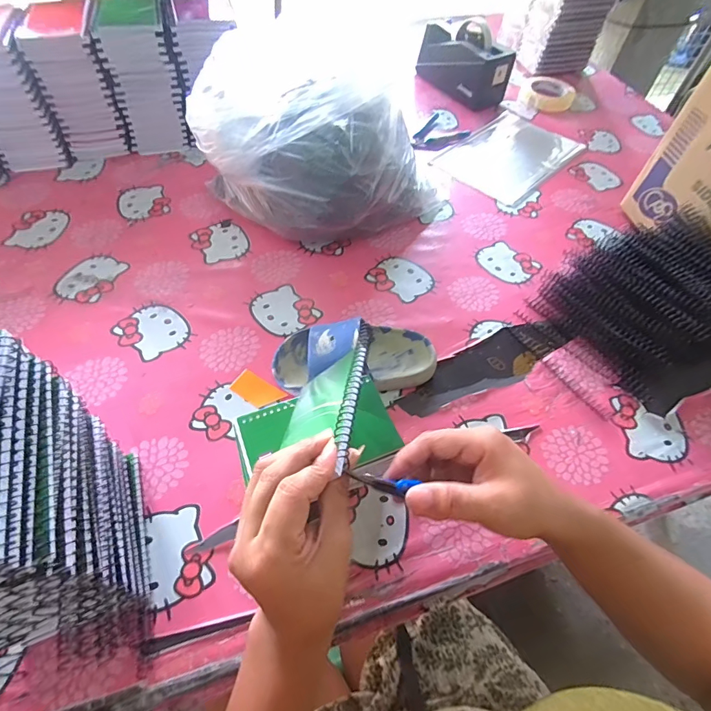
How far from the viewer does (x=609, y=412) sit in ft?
1.498

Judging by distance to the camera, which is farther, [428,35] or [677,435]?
[428,35]

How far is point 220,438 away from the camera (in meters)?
0.429

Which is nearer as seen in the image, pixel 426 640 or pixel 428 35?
pixel 426 640

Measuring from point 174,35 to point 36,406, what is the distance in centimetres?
59.2

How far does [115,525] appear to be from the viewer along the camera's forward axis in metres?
0.326

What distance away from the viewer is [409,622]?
0.473 m

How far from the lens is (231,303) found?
0.527m

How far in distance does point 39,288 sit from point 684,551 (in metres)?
1.625

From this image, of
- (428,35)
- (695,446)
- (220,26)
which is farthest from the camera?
(428,35)

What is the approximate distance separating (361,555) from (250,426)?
0.493ft

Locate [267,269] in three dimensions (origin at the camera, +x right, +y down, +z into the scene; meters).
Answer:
(-0.118, -0.116, 0.563)

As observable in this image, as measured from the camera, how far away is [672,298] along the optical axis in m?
0.468

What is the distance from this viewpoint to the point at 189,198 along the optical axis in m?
0.640

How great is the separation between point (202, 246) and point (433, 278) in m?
0.324

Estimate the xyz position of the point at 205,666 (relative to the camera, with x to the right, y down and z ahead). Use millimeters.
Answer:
(-115, 239, 320)

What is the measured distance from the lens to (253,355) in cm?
48.5

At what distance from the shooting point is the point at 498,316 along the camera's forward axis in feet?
1.738

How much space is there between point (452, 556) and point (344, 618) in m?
0.105

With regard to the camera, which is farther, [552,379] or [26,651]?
[552,379]

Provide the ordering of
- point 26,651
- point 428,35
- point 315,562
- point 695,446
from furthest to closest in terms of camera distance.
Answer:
point 428,35
point 695,446
point 26,651
point 315,562

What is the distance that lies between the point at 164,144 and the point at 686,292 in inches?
30.78

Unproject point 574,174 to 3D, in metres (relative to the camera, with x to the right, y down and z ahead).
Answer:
(0.378, -0.312, 0.721)
